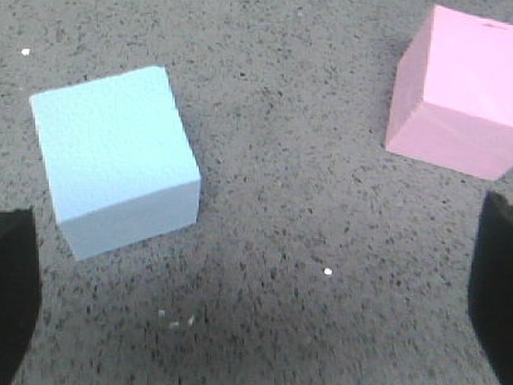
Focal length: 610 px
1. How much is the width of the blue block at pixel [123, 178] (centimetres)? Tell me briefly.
Around 5.8cm, I'd say.
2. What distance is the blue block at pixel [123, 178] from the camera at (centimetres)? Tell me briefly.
Close to 25.3cm.
